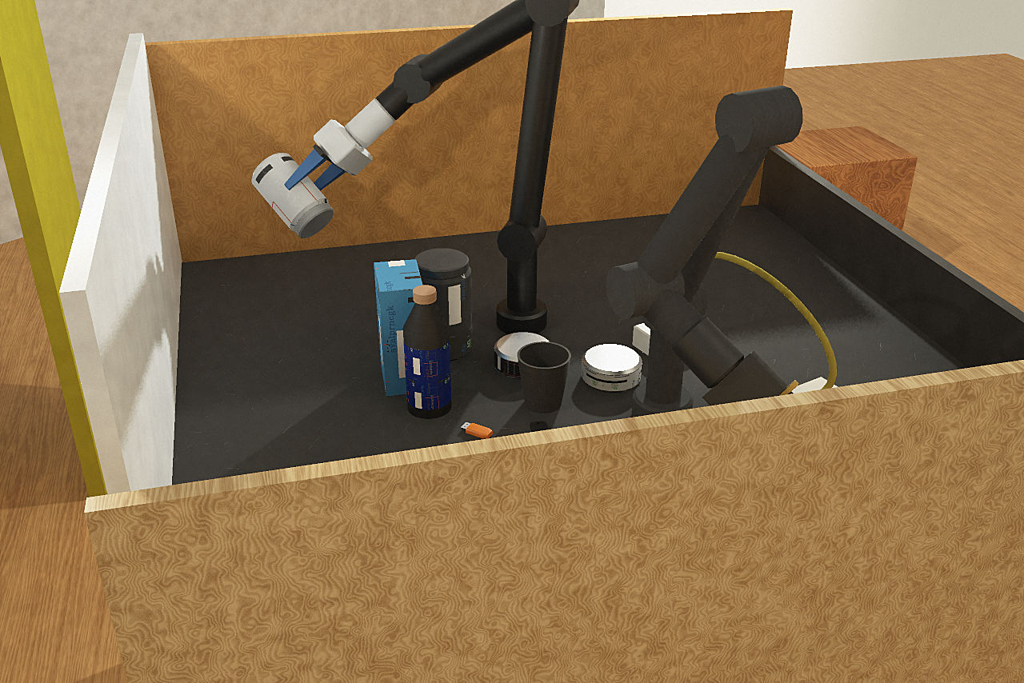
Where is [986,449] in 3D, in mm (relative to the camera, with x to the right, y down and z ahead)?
(490, 111, 1053)

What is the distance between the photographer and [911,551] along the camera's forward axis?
1101 mm

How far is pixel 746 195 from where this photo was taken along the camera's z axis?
205.5cm

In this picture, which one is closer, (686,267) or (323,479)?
(323,479)

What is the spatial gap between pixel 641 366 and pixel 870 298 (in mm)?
492

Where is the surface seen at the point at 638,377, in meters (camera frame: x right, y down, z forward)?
(0.180, 0.052, 1.447)

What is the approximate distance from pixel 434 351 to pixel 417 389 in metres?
0.064

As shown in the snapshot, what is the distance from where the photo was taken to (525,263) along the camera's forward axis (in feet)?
5.024

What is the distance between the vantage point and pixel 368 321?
1618 mm

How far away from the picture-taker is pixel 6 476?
2707mm

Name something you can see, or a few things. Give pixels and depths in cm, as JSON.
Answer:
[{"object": "box", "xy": [394, 317], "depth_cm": 136.9}, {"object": "bottle", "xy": [427, 357], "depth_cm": 133.1}]

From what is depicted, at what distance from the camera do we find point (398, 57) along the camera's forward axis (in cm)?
174.5

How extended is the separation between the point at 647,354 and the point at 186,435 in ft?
2.180

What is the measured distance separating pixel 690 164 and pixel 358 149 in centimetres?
72.6

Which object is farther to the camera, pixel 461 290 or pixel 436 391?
pixel 461 290

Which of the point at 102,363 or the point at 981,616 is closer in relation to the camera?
the point at 102,363

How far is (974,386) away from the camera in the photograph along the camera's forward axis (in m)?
1.005

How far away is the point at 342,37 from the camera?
5.593 ft
